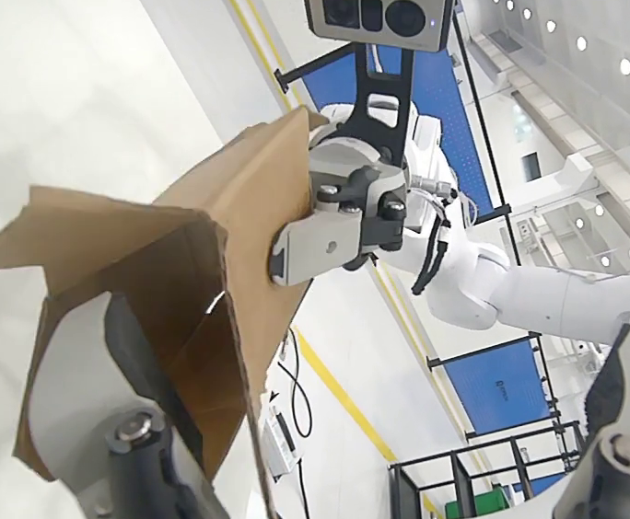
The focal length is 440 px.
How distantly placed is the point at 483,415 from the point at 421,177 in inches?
186.38

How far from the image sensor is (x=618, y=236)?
467.5cm

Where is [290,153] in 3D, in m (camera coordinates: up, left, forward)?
(0.037, 0.008, 0.163)

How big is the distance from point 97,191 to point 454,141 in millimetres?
2983

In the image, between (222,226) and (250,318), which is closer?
(222,226)

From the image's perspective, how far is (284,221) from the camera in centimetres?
16.9

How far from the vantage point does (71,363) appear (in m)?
0.091

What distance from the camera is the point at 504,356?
157.17 inches

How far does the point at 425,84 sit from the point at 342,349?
1.782 meters

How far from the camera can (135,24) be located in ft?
1.775

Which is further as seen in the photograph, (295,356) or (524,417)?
(524,417)

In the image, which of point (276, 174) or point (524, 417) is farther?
point (524, 417)

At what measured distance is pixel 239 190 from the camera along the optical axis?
12.8cm

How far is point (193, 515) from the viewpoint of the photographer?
2.74 inches

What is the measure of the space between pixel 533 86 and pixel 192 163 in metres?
6.413

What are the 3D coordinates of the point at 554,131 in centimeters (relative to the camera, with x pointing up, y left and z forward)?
(167.0, -302.7, 536.9)

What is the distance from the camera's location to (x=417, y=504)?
2.386m
